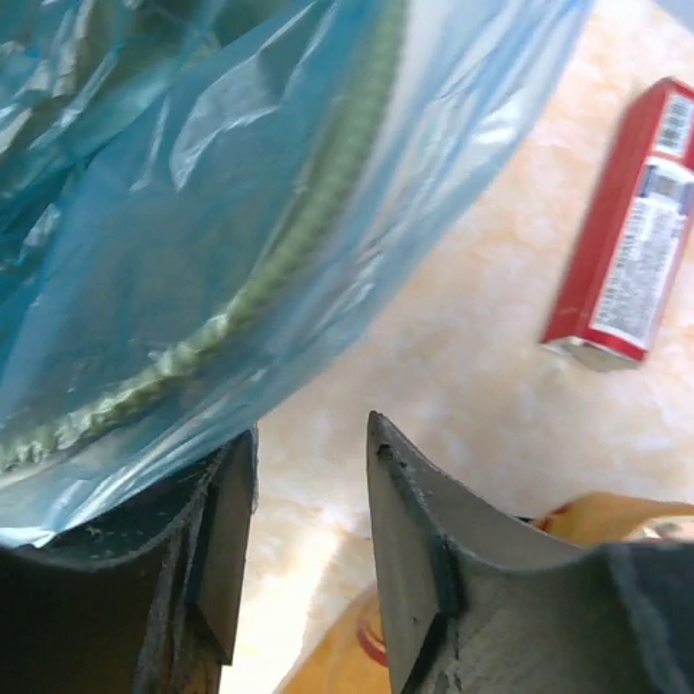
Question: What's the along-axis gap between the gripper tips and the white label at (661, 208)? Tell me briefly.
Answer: The axial distance from the jaws to the white label at (661, 208) is 8.1 in.

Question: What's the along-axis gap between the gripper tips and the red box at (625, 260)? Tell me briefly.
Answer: The axial distance from the jaws to the red box at (625, 260) is 6.9 in.

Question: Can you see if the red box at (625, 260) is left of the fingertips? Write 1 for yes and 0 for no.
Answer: 0

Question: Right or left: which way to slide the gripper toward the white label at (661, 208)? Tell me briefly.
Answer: Aligning the TCP with the white label at (661, 208) requires a shift to the right.

